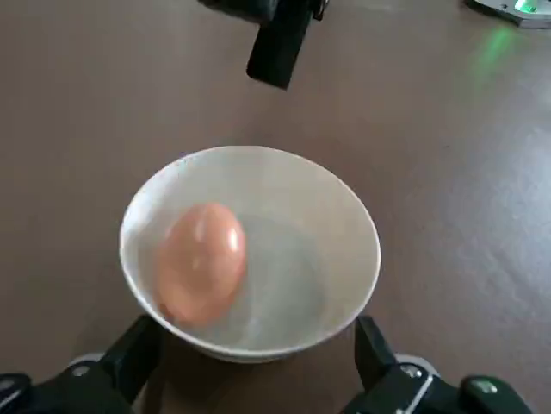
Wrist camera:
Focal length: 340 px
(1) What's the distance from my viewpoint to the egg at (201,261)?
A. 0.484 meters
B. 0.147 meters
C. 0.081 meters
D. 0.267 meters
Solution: B
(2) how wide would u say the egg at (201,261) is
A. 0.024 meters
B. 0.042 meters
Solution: B
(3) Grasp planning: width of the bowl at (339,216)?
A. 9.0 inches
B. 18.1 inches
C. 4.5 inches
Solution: C
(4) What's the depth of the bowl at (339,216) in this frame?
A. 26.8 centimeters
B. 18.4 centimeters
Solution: B
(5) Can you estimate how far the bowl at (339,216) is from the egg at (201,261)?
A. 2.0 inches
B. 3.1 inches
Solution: B
